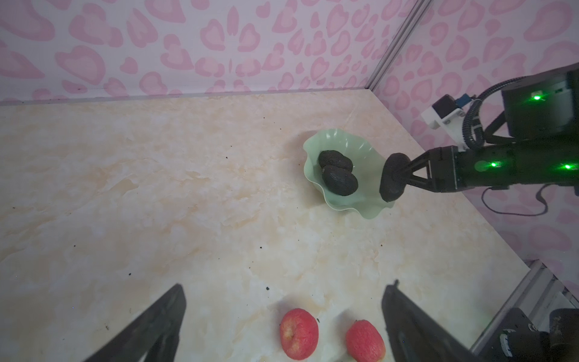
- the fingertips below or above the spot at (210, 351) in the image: Above.
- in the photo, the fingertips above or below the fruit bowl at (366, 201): Below.
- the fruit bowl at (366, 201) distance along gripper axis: 33.4 cm.
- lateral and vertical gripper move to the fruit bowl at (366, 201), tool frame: Right 19.9 cm; down 16.3 cm.
